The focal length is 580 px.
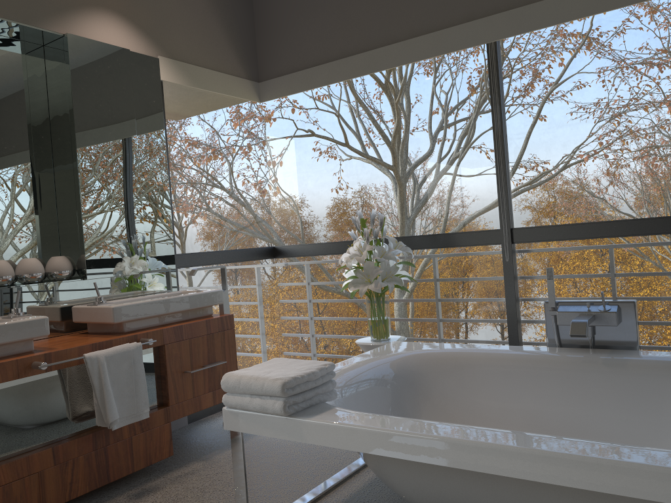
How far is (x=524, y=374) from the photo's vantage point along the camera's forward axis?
2.64 meters

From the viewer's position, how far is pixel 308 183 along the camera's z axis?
691cm

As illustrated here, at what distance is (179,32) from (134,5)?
0.36 m

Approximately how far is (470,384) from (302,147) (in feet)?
15.3

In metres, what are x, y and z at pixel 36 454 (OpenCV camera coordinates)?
(-1.24, 0.87, 2.40)

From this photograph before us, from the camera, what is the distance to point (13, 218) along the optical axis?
3.06 m

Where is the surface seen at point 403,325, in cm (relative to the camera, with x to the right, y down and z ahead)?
(190, 223, 1630)

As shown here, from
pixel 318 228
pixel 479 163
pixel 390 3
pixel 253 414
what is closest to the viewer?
pixel 253 414

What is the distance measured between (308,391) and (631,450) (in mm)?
1030

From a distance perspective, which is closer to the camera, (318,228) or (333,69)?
(333,69)

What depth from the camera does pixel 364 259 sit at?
3255mm

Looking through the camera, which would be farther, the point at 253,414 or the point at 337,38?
the point at 337,38

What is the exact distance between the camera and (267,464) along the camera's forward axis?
2.90 metres

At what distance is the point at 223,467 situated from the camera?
2.91m

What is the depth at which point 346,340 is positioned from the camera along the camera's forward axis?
117 ft

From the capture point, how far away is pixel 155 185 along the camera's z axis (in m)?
3.56

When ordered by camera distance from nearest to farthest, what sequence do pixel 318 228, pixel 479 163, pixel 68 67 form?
1. pixel 68 67
2. pixel 479 163
3. pixel 318 228

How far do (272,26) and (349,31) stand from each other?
0.70 metres

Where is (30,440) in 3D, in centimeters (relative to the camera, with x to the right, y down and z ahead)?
(-128, 82, 244)

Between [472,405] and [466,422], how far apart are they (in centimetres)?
8

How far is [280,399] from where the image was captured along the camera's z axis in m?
1.97

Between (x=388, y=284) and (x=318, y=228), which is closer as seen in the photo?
(x=388, y=284)

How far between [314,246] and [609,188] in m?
2.45
